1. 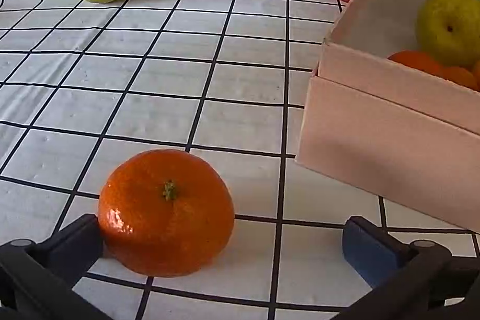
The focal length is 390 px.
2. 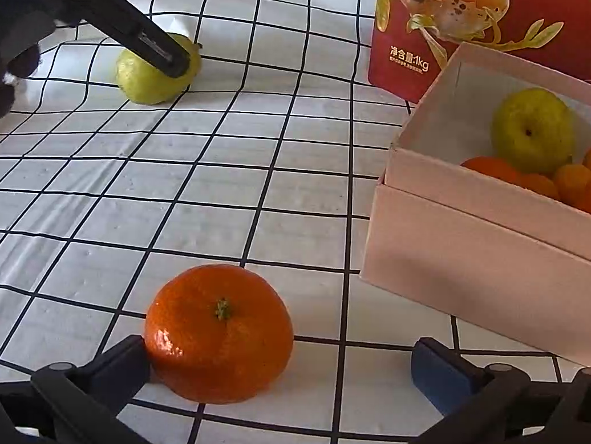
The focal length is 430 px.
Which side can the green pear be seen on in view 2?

Right

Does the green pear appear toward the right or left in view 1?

Right

